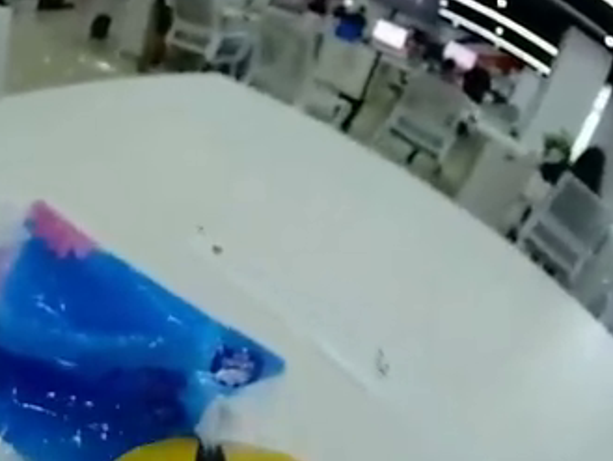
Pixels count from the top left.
distance from the table at [440, 443] to point [258, 224] is roughly 309 millimeters
The straight-line distance between point [388, 127] and point [299, 189] is 2548 millimeters.
Measured point to point, point [390, 219] and point [453, 62] are 5183 millimeters apart.
Between the table at [440, 443] and point [453, 62], the lens is nearest to the table at [440, 443].
Point [299, 189] and point [408, 359] differ in depth, and the closer of them is point [408, 359].
